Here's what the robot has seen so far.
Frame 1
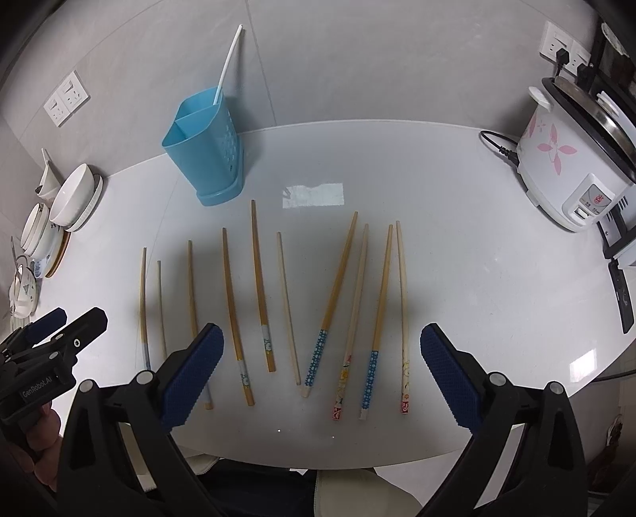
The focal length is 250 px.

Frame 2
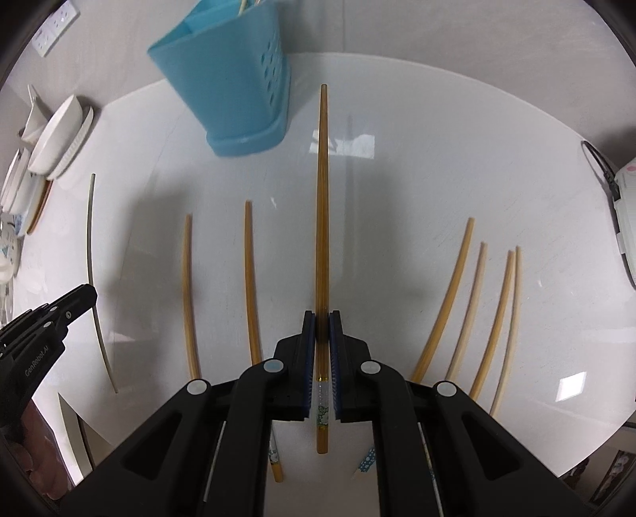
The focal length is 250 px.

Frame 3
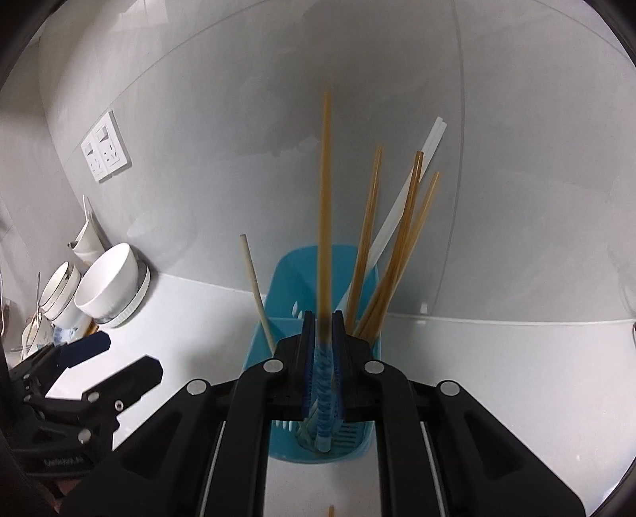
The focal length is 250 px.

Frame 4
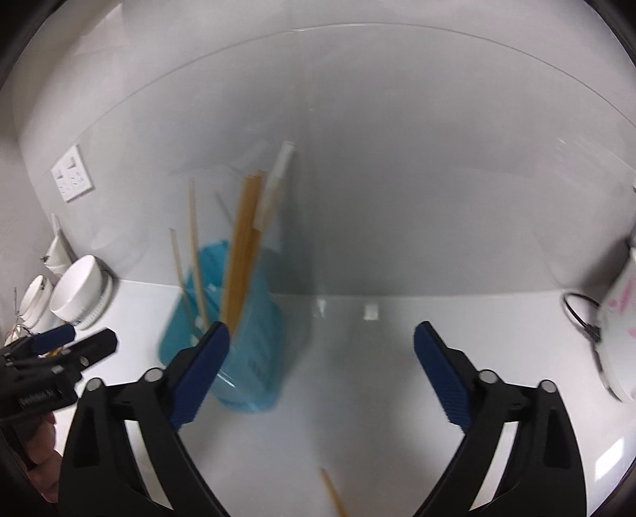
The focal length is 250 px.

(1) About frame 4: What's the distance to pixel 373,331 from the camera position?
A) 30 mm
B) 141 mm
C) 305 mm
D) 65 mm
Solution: C
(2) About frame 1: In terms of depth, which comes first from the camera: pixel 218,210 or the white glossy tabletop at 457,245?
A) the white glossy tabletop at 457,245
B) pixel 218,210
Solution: A
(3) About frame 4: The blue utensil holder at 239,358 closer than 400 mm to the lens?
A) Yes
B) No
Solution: A
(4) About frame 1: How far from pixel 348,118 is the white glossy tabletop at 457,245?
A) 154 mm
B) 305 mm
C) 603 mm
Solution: B
